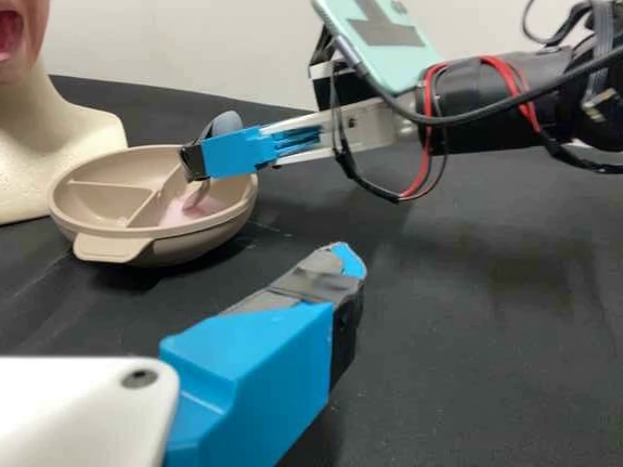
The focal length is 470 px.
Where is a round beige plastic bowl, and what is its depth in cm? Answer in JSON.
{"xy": [109, 204], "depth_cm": 42.5}
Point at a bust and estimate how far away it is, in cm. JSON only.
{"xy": [9, 133], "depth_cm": 44.5}
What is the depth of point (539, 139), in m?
0.276
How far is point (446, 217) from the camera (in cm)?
44.5
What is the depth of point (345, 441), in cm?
25.6
